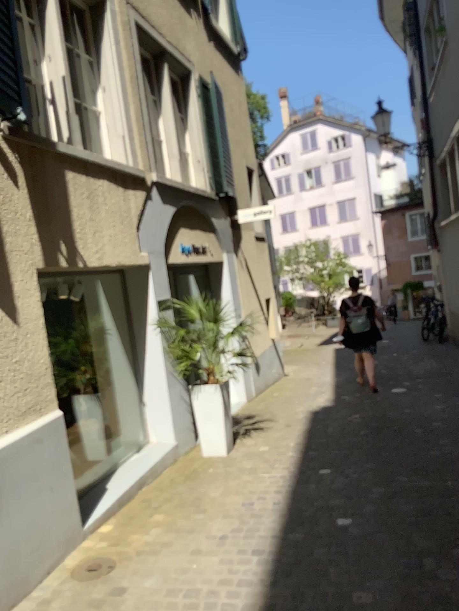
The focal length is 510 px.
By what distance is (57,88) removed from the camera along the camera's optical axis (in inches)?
159

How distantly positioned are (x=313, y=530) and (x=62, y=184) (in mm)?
2871

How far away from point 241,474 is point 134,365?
152 centimetres

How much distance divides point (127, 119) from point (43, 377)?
109 inches

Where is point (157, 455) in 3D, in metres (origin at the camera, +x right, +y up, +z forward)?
(-0.67, -1.41, 4.68)

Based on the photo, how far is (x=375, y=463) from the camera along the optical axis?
4.14 m

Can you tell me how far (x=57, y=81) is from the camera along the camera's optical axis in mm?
4051

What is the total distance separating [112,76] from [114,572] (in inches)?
161

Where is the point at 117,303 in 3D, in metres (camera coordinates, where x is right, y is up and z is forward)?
(-1.10, 0.01, 4.91)

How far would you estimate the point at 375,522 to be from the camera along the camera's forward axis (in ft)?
10.2

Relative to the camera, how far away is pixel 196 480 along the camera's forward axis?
419cm

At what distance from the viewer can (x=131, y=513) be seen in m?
3.67

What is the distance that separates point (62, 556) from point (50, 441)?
70cm

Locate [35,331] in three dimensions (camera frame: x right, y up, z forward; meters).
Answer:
(-1.20, -0.17, 3.13)

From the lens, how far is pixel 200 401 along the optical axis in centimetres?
480

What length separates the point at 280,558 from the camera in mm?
2807

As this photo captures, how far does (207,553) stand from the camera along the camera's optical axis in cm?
294

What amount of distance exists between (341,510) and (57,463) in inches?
73.7

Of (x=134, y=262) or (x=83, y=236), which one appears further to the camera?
(x=134, y=262)
